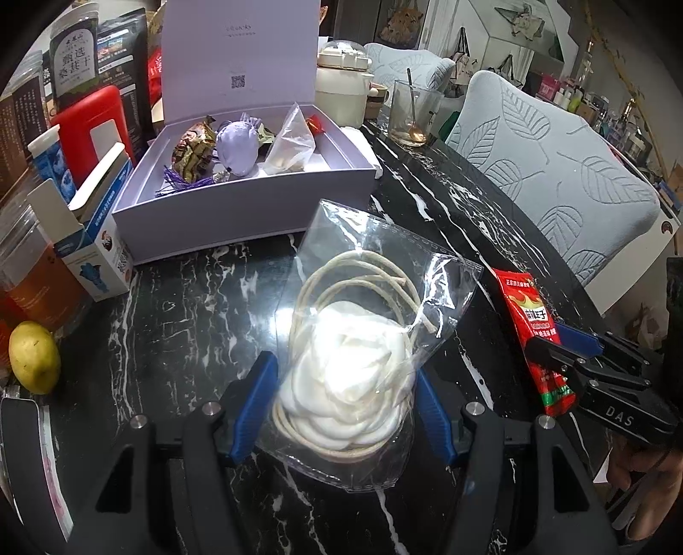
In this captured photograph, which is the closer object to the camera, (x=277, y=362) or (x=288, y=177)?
(x=277, y=362)

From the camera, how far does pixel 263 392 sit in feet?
0.289

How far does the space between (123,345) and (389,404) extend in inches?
7.20

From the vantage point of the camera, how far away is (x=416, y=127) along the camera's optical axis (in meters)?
0.365

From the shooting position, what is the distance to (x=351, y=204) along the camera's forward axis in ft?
0.722

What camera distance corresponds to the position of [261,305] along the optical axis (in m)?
0.177

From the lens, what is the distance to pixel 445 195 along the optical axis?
0.994 feet

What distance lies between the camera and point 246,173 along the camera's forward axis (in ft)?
0.847

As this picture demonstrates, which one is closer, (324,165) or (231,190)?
(231,190)

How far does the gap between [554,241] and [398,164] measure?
0.289 m

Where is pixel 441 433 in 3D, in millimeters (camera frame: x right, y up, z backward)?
(33, -47, -71)

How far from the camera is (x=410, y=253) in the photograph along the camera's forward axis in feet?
0.365

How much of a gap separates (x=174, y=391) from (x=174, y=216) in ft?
0.413

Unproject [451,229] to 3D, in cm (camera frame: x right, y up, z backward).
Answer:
(12.0, 6.3, -25.9)

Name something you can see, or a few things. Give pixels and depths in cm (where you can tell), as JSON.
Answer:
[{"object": "black marble table", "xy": [171, 320], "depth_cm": 15.8}, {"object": "clear plastic bag", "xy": [354, 342]}, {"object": "lemon", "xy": [34, 359]}, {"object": "open lilac box", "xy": [256, 214], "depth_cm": 19.4}, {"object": "spoon", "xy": [412, 113], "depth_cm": 34.6}, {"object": "wrapped sweet", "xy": [194, 150], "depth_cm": 22.1}]

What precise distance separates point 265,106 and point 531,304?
0.396m

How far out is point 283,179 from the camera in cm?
17.9
